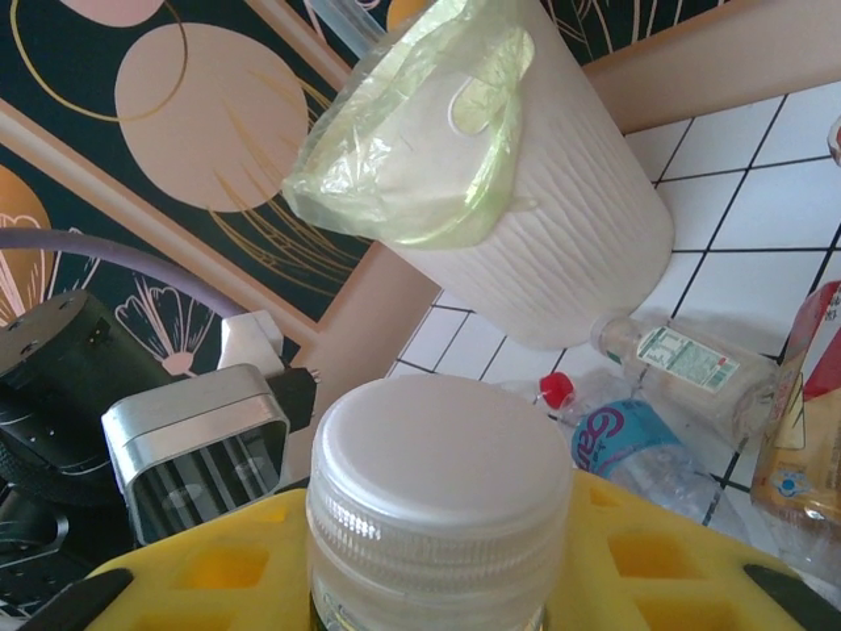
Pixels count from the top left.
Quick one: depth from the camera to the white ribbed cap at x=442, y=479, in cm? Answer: About 6.9 cm.
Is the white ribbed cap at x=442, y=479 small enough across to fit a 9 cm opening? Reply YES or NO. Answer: YES
